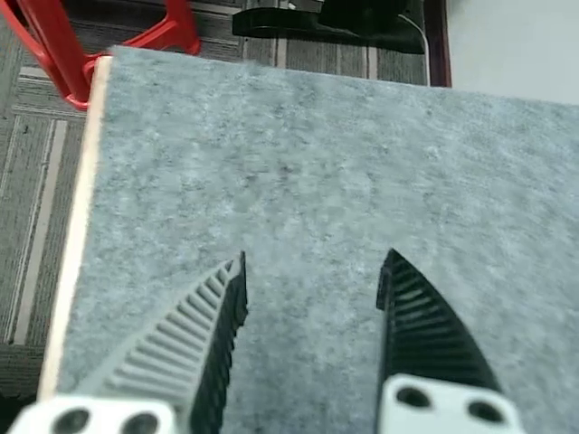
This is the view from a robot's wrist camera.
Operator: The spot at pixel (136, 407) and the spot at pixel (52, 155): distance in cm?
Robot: Roughly 87.4 centimetres.
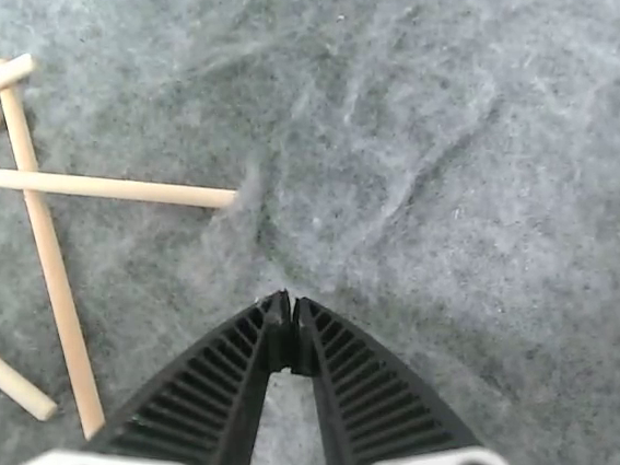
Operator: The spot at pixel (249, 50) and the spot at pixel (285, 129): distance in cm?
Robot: Roughly 3.0 centimetres.
